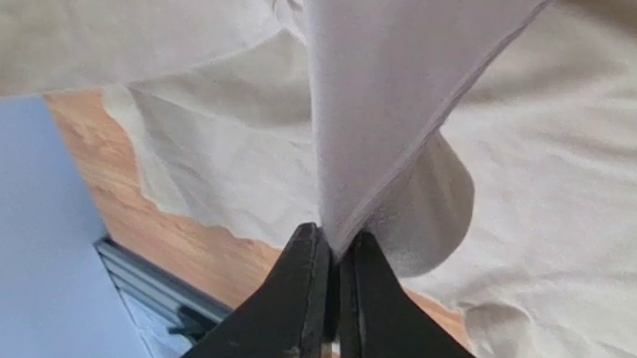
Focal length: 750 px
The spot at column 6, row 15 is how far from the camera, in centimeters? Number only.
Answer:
48.7
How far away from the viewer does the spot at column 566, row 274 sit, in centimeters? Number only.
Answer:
36.1
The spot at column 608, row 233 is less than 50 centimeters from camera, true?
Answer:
Yes.
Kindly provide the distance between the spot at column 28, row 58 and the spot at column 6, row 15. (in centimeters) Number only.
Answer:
3.0
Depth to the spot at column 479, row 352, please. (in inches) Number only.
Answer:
17.9
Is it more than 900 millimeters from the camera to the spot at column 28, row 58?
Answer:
No.
